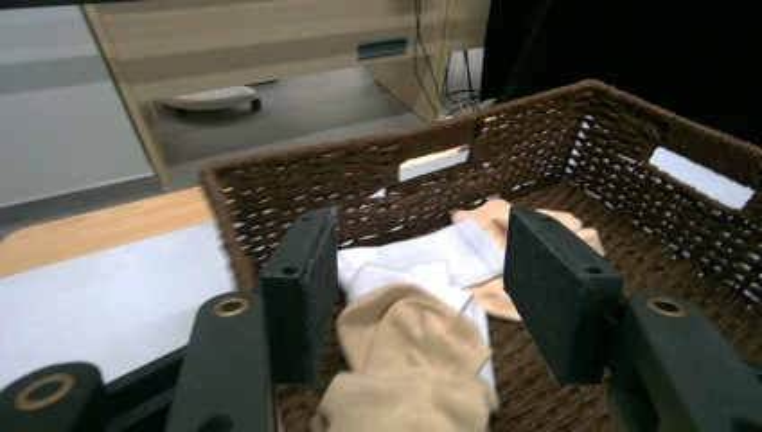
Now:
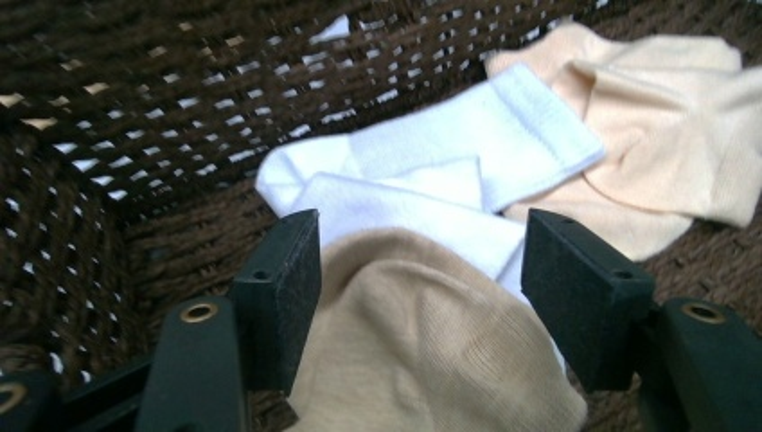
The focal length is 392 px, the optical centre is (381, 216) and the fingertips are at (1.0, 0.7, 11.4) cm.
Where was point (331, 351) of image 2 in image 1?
[375, 344]
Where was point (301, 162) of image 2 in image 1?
[350, 259]
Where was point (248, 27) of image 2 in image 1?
[341, 190]
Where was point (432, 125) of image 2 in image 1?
[423, 245]
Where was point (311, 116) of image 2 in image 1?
[356, 235]
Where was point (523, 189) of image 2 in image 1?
[472, 280]
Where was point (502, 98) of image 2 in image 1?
[460, 234]
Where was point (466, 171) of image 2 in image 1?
[441, 267]
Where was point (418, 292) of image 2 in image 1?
[421, 313]
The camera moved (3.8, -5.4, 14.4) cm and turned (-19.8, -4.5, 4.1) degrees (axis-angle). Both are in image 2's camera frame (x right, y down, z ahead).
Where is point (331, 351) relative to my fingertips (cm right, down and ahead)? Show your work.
Match in image 1: (375, 344)
Lens distortion: small
Without the rotation = (375, 344) rotated by (19.8, 4.5, -4.1) degrees = (410, 203)
Disparity in y = 203 - 351 = -148 px
Pixels from centre = 203 - 216 = -13 px
Depth = (focal length × move down - pixels from centre × move ahead) / disparity = (392 × (-5.4) - (-13) × 14.4) / (-148) = (-2116.8 - (-187.2)) / (-148) = -1929.6 / (-148) = 13.0 cm
Right of the camera = (x - centre x) × depth / focal length = (331 - 381) × 13.0 / 392 = -1.7 cm
Down from the camera = (y - centre y) × depth / focal length = (351 - 216) × 13.0 / 392 = 4.5 cm
From the fingertips = (right, down, depth) - fingertips = (-1.7, 4.5, 13.0) - (1.0, 0.7, 11.4) = (-2.7, 3.8, 1.6) cm
Between the fingers? no
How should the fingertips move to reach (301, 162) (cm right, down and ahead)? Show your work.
Match in image 1: (350, 259)
Lens distortion: small
Without the rotation = (350, 259) rotated by (19.8, 4.5, -4.1) degrees = (379, 123)
Disparity in x = 379 - 301 = 78 px
Pixels from centre = 379 - 381 = -2 px
Depth = (focal length × move right - pixels from centre × move ahead) / disparity = (392 × 3.8 - (-2) × 14.4) / 78 = (1489.6 - (-28.8)) / 78 = 1518.4 / 78 = 19.5 cm
Right of the camera = (x - centre x) × depth / focal length = (301 - 381) × 19.5 / 392 = -4.0 cm
Down from the camera = (y - centre y) × depth / focal length = (162 - 216) × 19.5 / 392 = -2.7 cm
From the fingertips = (right, down, depth) - fingertips = (-4.0, -2.7, 19.5) - (1.0, 0.7, 11.4) = (-5.0, -3.4, 8.1) cm
Between the fingers? no
